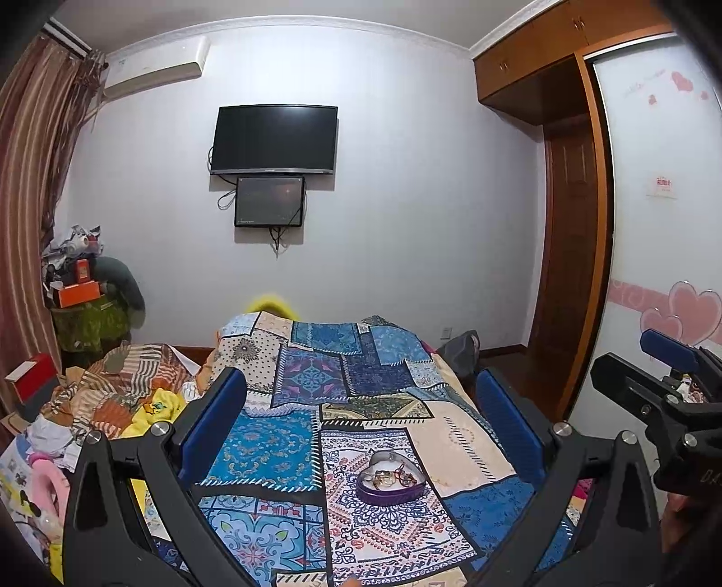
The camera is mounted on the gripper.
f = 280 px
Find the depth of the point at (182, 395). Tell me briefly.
It's 0.69 m away.
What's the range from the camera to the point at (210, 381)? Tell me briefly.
Close to 0.69 m.
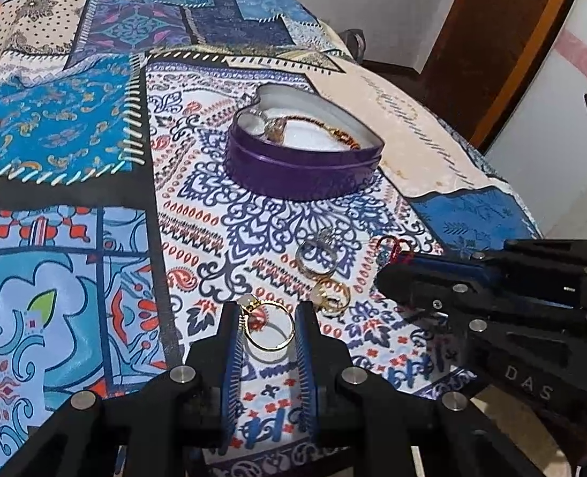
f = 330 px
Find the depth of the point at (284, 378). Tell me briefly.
It's 0.13 m away.
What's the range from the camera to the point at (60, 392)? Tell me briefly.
Close to 0.10 m.
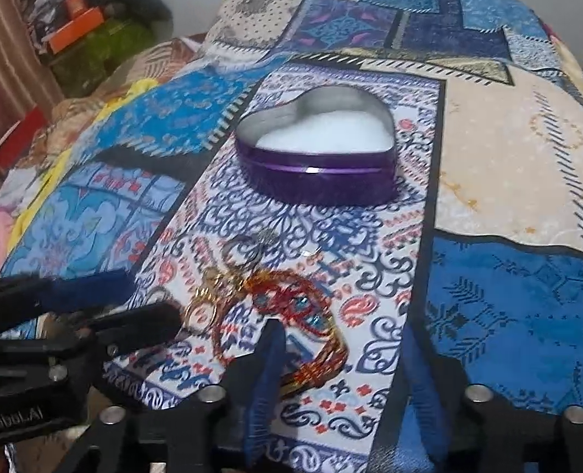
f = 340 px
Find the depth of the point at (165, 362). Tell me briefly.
It's 0.14 m away.
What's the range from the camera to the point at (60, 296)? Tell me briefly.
Close to 0.15 m.
